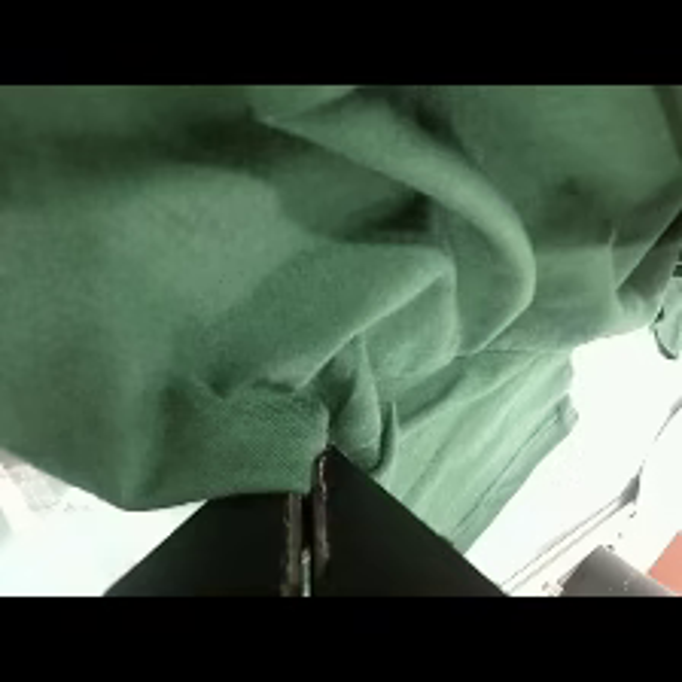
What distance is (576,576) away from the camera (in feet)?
1.739

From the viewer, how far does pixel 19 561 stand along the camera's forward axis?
0.146m
